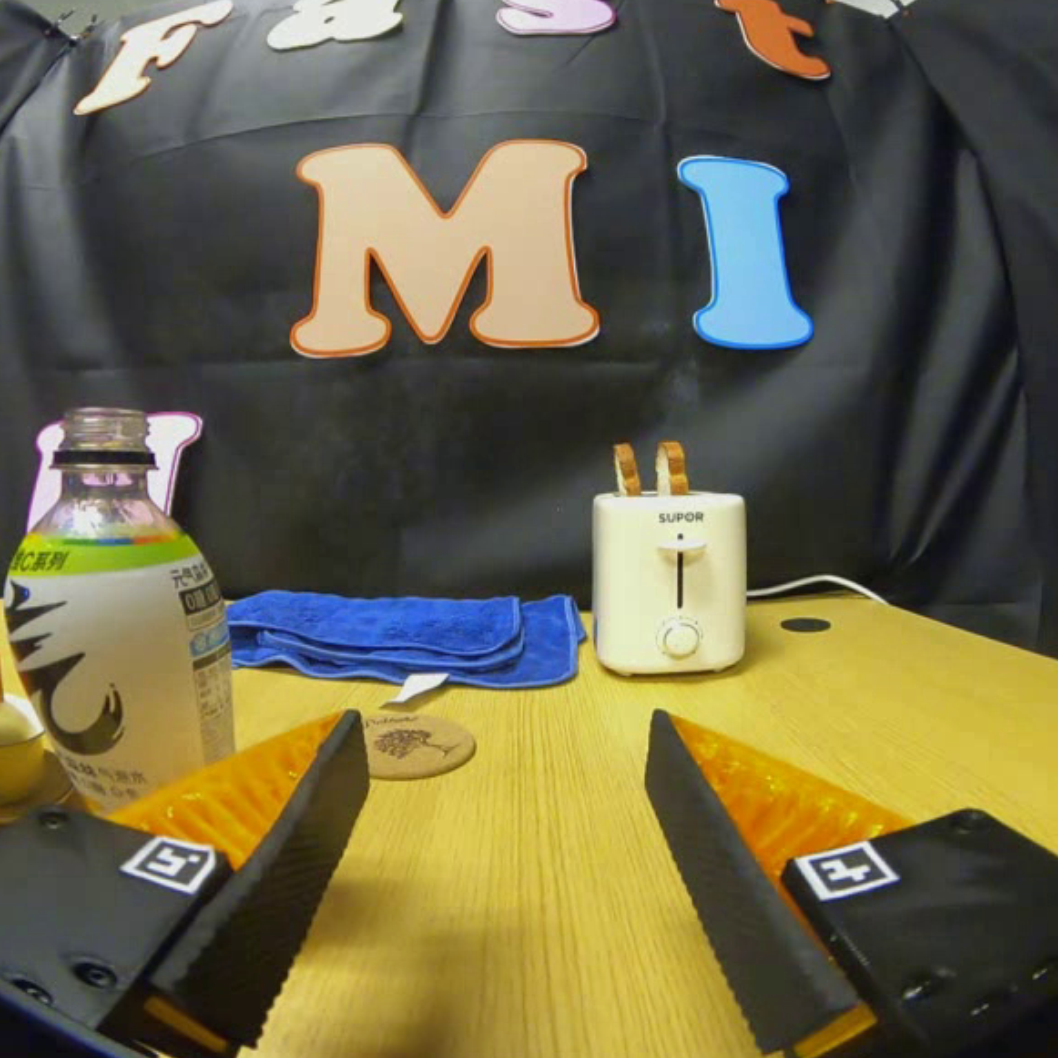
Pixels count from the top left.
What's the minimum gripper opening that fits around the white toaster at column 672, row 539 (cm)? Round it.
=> 13
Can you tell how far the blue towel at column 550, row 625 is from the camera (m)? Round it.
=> 0.59
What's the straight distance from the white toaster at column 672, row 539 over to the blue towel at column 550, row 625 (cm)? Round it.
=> 21
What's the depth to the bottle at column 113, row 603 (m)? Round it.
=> 0.12
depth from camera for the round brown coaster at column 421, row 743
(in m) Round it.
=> 0.35
